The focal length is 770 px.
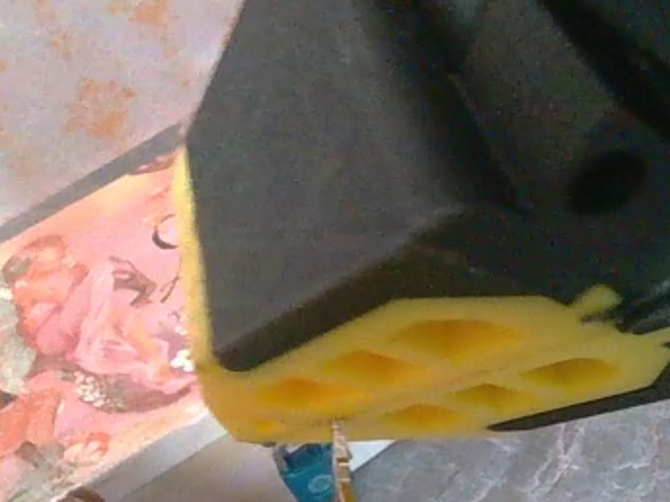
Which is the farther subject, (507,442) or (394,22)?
(507,442)

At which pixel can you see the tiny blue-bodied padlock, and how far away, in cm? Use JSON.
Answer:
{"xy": [306, 469], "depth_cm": 29.4}

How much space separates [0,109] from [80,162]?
0.070 meters

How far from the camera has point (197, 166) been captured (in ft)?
0.313

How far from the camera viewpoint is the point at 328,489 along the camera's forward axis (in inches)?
12.21

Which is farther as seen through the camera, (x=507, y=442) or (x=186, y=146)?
(x=507, y=442)

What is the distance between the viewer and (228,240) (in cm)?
8.2

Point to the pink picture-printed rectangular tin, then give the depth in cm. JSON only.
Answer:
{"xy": [51, 345], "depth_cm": 31.5}

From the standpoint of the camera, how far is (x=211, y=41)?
2.053 ft

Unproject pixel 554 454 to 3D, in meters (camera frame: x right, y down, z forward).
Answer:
(0.091, 0.084, 0.310)

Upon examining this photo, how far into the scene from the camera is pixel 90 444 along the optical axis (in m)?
0.267

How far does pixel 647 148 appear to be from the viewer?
0.053 meters

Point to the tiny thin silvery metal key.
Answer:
(343, 501)

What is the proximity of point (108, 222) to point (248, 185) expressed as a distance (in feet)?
1.017

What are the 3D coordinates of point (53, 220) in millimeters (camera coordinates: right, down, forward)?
(-142, -15, 388)

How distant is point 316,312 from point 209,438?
0.218m

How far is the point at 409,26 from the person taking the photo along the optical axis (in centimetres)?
7.3

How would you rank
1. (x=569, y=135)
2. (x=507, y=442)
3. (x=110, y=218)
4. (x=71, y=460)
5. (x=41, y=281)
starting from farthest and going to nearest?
1. (x=110, y=218)
2. (x=41, y=281)
3. (x=507, y=442)
4. (x=71, y=460)
5. (x=569, y=135)

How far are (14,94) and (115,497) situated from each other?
390 millimetres

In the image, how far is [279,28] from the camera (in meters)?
0.084
